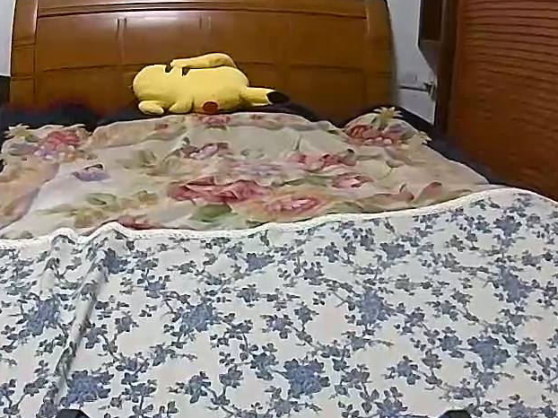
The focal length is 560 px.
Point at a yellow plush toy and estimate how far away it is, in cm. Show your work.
Position in the image: (196, 86)
Edges: (132, 93), (249, 78)
Size in pixels = √((249 - 132)² + (93 - 78)²) = 118 px
True size ≈ 38.9 cm
Depth = focal length · true size / size in pixels = 560 · 38.9 / 118 = 184.6 cm
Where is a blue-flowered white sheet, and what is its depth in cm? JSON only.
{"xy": [322, 360], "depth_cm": 58.8}
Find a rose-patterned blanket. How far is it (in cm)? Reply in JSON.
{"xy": [223, 171], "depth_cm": 131.6}
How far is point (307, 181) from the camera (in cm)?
125.0
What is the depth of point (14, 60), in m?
1.759
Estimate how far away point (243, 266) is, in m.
0.792
